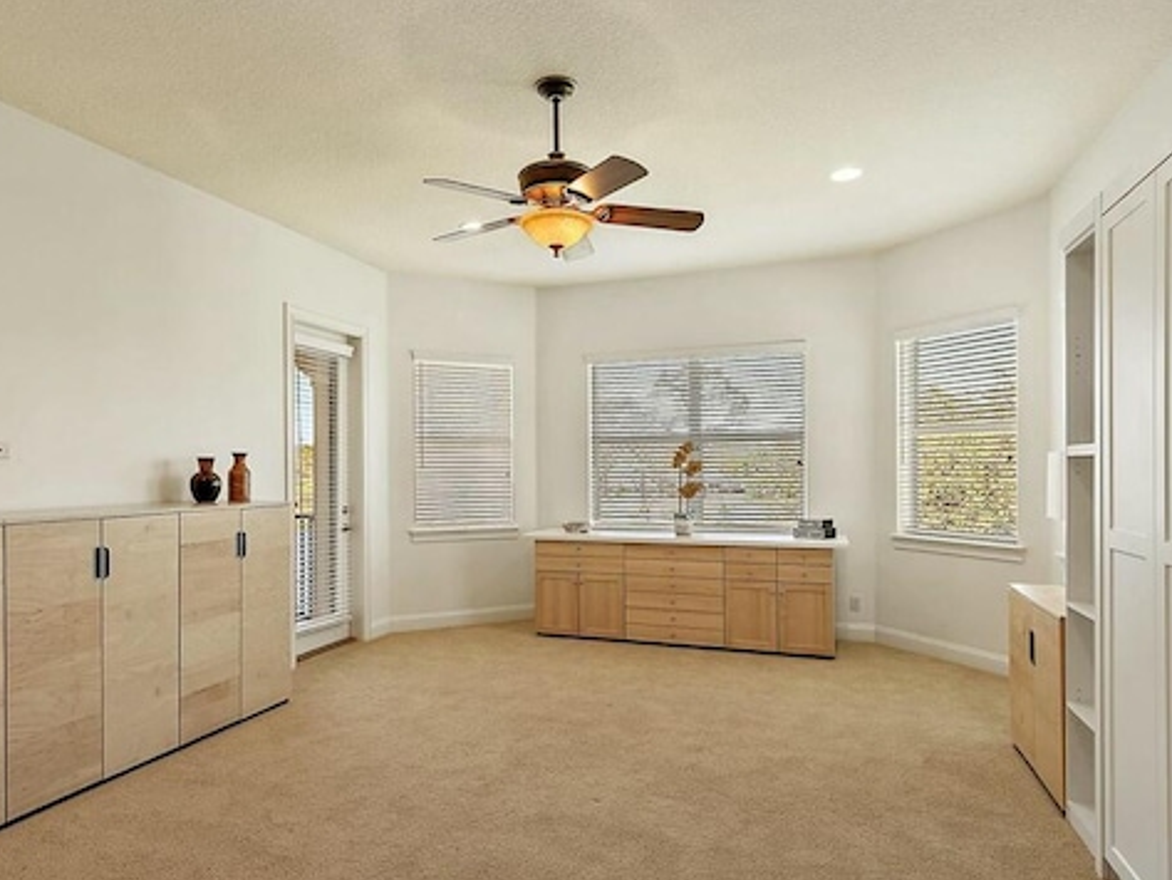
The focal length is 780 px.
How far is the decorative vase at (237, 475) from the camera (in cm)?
448.0
